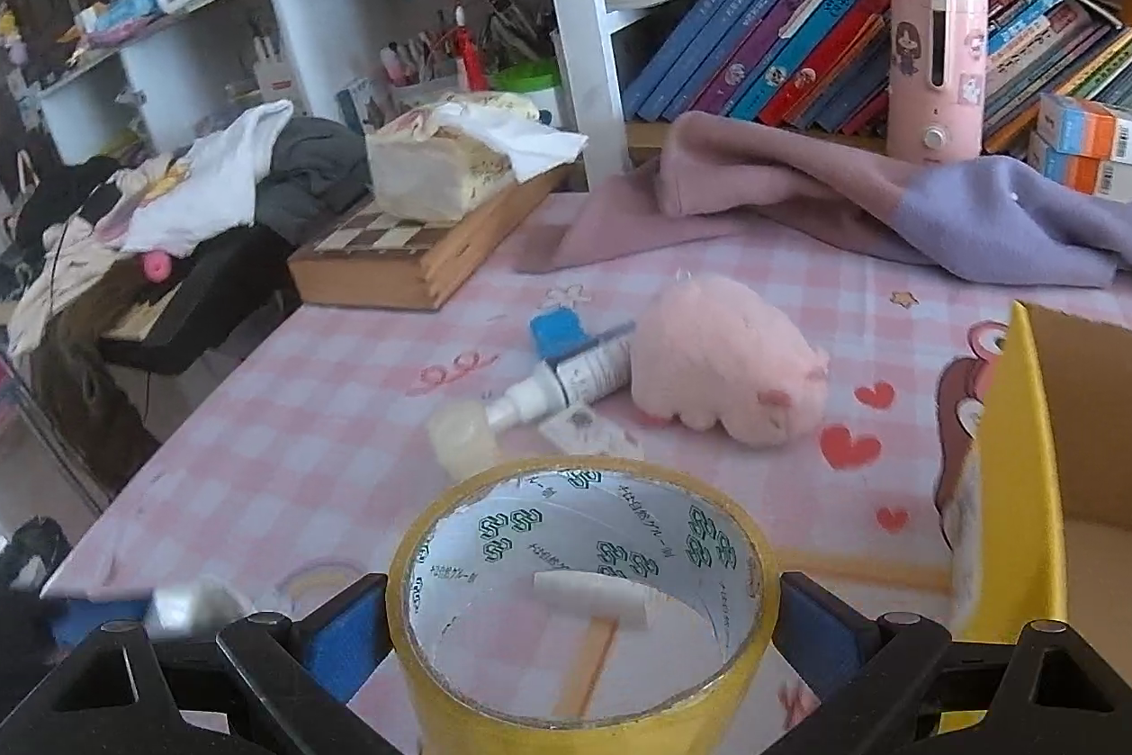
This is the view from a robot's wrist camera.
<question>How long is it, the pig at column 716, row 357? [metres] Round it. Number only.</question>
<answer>0.10</answer>
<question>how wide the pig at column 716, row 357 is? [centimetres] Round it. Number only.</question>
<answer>7</answer>
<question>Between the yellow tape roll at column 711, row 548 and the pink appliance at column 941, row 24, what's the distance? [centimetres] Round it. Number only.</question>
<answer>48</answer>
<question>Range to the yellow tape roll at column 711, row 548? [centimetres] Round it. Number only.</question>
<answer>14</answer>
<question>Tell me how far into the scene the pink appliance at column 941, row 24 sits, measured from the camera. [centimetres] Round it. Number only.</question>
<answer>39</answer>
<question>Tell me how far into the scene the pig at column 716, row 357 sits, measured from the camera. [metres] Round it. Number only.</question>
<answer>0.32</answer>
